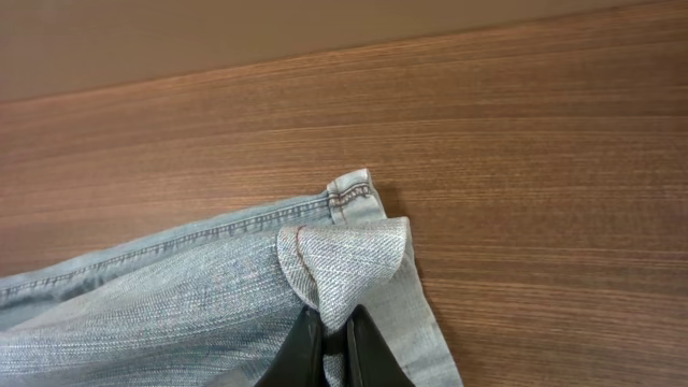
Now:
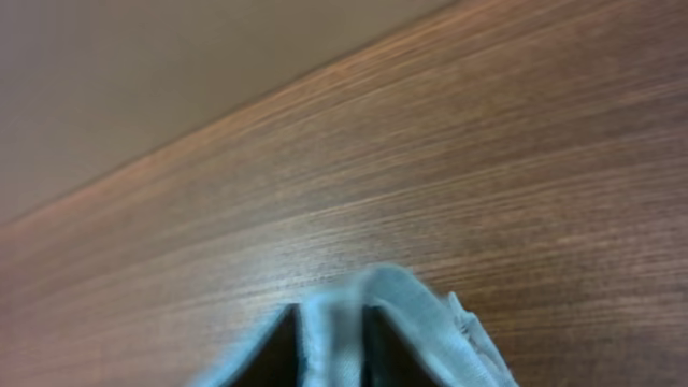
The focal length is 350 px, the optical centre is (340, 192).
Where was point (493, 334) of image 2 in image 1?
[384, 202]
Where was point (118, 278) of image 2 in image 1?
[124, 151]
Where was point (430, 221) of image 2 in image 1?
[366, 143]
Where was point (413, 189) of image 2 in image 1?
[361, 125]
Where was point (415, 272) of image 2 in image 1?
[349, 167]
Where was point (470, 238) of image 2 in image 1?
[386, 154]
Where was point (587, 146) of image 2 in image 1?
[457, 119]
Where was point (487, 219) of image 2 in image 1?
[398, 146]
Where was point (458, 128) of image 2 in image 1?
[396, 99]
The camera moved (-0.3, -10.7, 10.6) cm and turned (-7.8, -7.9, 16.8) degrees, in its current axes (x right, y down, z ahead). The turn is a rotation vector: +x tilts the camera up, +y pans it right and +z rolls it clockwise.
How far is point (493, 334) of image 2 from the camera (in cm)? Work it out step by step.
Same point in image 1: (384, 202)
Lens distortion: small
With the camera's turn undone = (384, 202) rotated by (7.8, 7.9, -16.8) degrees = (428, 134)
Parallax in y = 134 - 334 = -200 px
Pixels from centre = 134 - 192 = -58 px
Depth = (focal length · move down - pixels from centre · move ahead) / parallax = (350 · (-10.7) - (-58) · 10.6) / (-200) = (-3745 - (-614.8)) / (-200) = -3130.2 / (-200) = 15.7 cm
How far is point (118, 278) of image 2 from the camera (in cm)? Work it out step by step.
Same point in image 1: (124, 151)
Lens distortion: small
With the camera's turn undone = (124, 151) rotated by (7.8, 7.9, -16.8) degrees = (174, 161)
Parallax in y = 161 - 278 = -117 px
Pixels from centre = 161 - 192 = -31 px
Depth = (focal length · move down - pixels from centre · move ahead) / parallax = (350 · (-10.7) - (-31) · 10.6) / (-117) = (-3745 - (-328.6)) / (-117) = -3416.4 / (-117) = 29.2 cm
